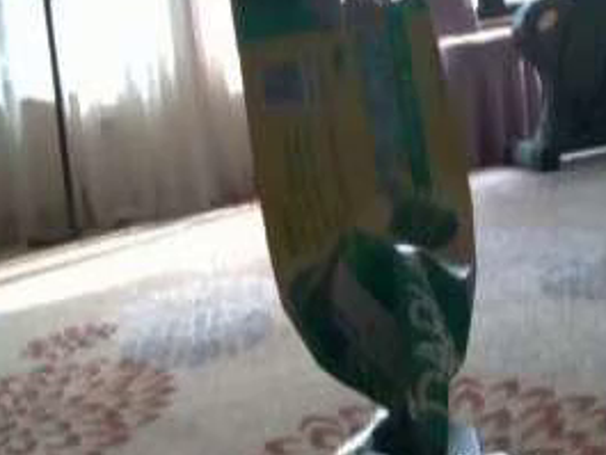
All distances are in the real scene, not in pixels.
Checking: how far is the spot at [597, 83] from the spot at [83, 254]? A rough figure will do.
Straight line: 2.0 m.
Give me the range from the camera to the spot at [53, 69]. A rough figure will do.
Approximately 3.2 m.
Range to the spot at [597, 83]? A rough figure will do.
That's 2.8 m.
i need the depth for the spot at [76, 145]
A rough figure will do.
About 3.3 m from the camera.
